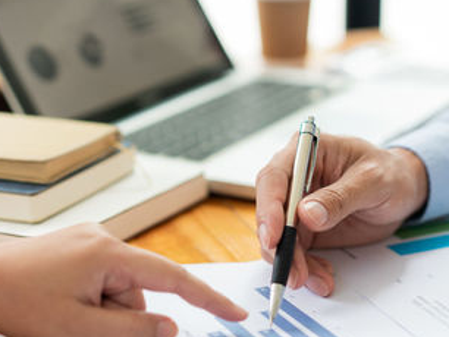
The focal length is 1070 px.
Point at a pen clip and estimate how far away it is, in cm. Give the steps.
Location: (311, 151)
Edges: (307, 192), (311, 116)
Apparent span = sqrt((311 - 307)^2 + (192 - 116)^2) = 76 px
Physical span ≈ 5.2 cm
Depth = focal length * physical span / apparent span = 1070 * 5.2 / 76 = 73.2 cm
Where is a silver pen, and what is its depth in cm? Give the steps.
Location: (291, 211)
Edges: (270, 324), (313, 117)
Apparent span = sqrt((313 - 270)^2 + (324 - 117)^2) = 211 px
Physical span ≈ 14.0 cm
Depth = focal length * physical span / apparent span = 1070 * 14.0 / 211 = 71.0 cm
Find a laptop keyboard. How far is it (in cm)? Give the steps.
Location: (225, 119)
Edges: (138, 148), (322, 87)
Apparent span = sqrt((322 - 138)^2 + (148 - 87)^2) = 194 px
Physical span ≈ 17.8 cm
Depth = focal length * physical span / apparent span = 1070 * 17.8 / 194 = 98.2 cm
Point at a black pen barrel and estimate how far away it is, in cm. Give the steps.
Location: (283, 257)
Edges: (278, 283), (289, 226)
Apparent span = sqrt((289 - 278)^2 + (283 - 226)^2) = 58 px
Physical span ≈ 3.7 cm
Depth = focal length * physical span / apparent span = 1070 * 3.7 / 58 = 68.3 cm
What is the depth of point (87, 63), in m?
1.017
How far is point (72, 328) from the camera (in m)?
0.613
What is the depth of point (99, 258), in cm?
61.6
